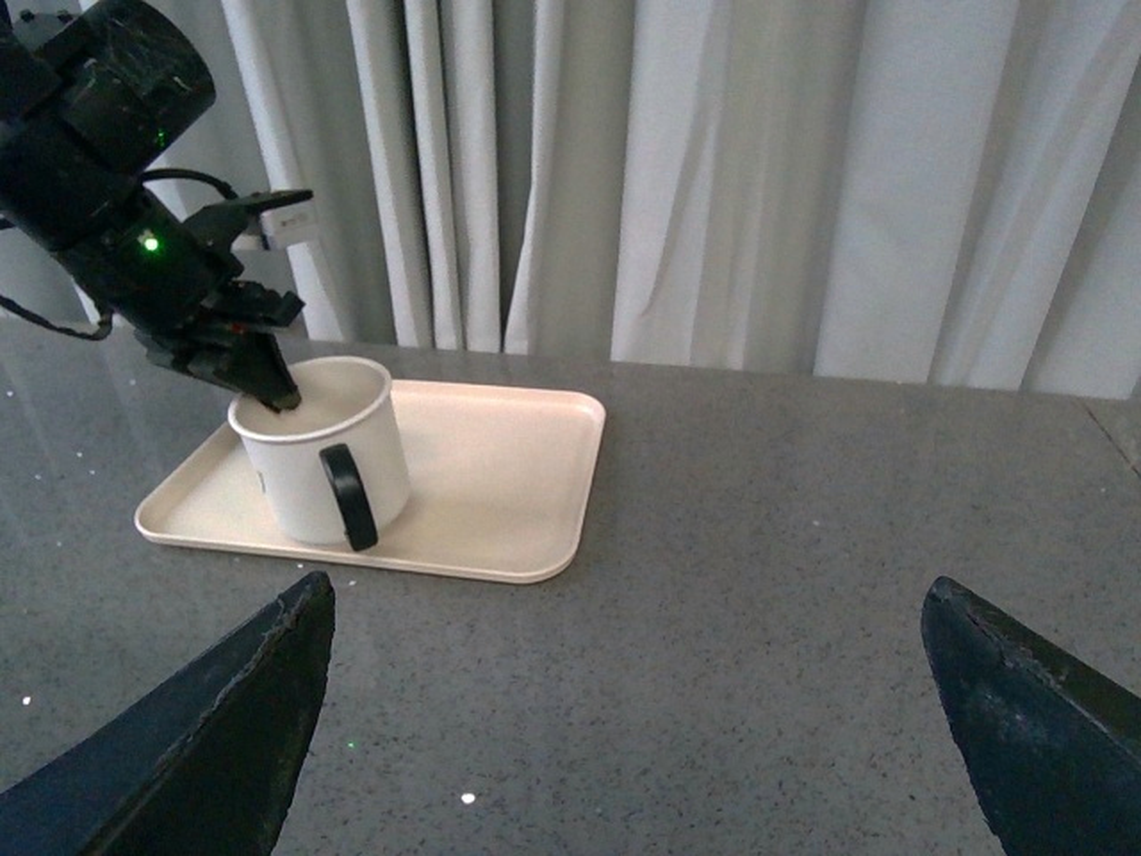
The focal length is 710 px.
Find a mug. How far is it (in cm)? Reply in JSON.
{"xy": [330, 464], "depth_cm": 40.7}
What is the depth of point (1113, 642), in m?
0.393
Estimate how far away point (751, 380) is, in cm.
66.6
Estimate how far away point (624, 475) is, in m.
0.536
